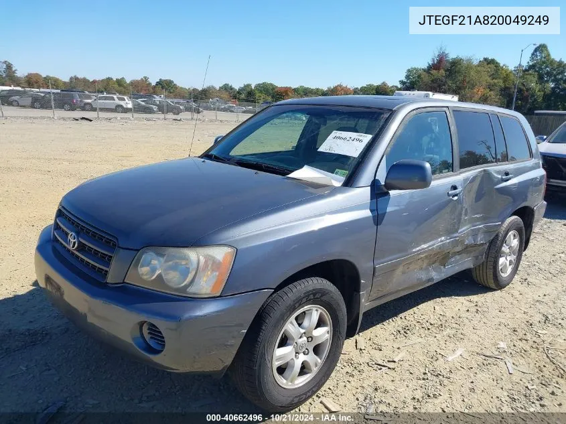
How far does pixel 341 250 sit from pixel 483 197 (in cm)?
205

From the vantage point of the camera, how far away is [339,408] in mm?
2791

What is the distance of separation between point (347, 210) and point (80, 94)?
32246 millimetres

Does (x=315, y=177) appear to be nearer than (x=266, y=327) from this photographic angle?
No

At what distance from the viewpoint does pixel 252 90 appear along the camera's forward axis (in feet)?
180

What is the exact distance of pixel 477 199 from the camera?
4.02 metres

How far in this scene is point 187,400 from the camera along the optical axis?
9.05 feet

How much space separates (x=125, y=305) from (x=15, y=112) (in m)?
30.0

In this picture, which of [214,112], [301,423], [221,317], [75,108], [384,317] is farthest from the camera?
[214,112]

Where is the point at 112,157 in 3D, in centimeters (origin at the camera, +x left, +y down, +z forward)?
(426, -135, 1122)

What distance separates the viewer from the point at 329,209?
2.72 metres

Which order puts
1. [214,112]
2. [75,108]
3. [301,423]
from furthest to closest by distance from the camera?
1. [214,112]
2. [75,108]
3. [301,423]

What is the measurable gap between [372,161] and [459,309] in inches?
81.3

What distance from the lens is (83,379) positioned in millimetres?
2875

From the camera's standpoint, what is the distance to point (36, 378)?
2.85 metres

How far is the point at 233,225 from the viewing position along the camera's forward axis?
2371mm

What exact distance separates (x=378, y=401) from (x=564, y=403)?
1.26 meters

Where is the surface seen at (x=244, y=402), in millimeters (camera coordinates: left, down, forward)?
(240, 1178, 2775)

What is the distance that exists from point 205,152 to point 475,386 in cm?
284

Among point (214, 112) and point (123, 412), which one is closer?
point (123, 412)

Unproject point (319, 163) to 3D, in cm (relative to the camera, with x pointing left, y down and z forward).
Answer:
(-27, -36, 329)

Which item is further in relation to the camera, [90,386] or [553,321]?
[553,321]

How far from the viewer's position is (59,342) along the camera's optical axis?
3236 millimetres
